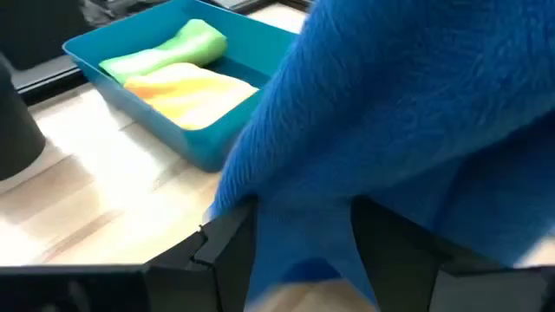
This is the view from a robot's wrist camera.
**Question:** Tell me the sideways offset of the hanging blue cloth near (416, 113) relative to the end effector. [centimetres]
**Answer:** right by 2.6

